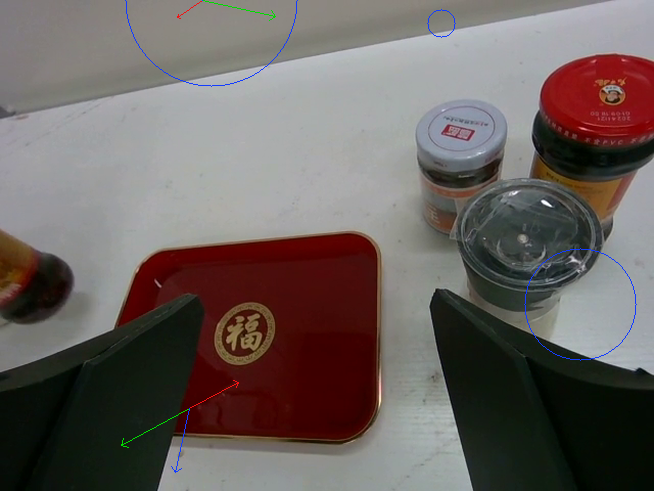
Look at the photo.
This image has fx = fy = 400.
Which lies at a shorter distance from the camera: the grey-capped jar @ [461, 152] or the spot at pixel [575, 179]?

spot at pixel [575, 179]

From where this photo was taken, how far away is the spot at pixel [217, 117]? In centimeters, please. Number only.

52.4

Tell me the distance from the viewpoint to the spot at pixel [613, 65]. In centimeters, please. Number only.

21.9

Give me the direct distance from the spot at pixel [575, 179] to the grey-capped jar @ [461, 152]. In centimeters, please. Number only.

7.0

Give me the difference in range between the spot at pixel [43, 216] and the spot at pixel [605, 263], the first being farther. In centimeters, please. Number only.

21.0

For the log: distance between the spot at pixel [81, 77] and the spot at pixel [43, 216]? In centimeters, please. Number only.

28.3

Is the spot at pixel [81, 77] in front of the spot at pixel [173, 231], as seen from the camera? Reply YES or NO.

NO

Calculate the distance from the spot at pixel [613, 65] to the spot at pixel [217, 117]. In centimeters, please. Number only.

43.6

